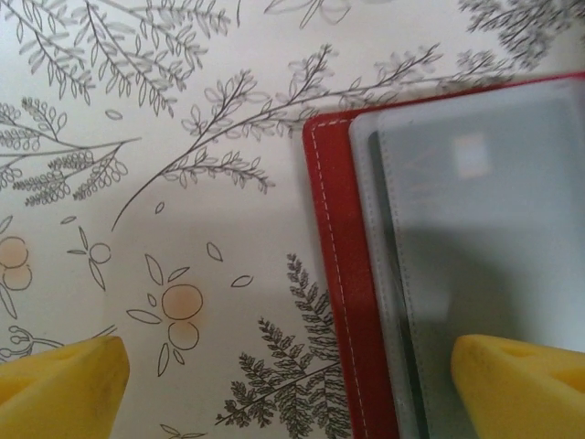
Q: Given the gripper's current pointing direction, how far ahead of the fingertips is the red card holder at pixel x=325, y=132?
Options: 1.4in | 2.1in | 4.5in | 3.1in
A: 1.4in
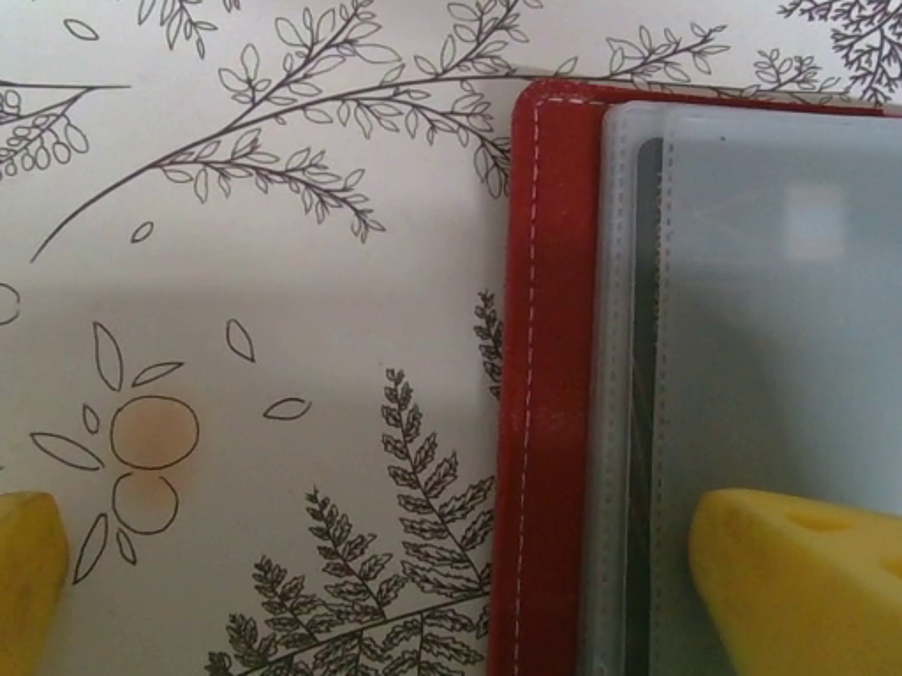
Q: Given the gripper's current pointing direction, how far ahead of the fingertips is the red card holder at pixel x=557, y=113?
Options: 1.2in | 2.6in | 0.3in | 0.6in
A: 1.2in
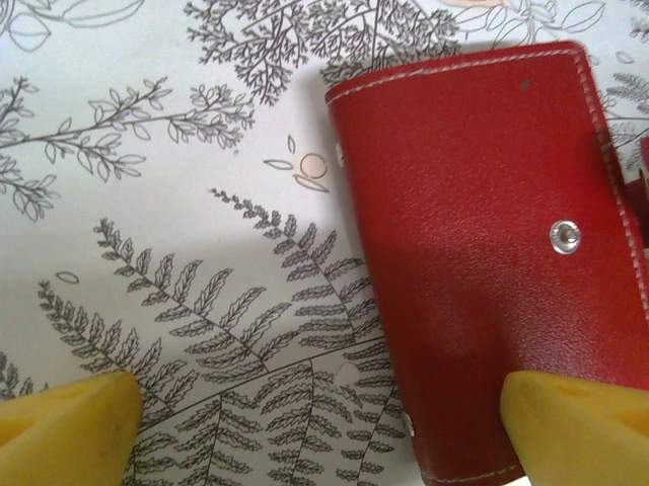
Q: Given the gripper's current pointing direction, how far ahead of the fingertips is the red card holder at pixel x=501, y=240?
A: 0.8in
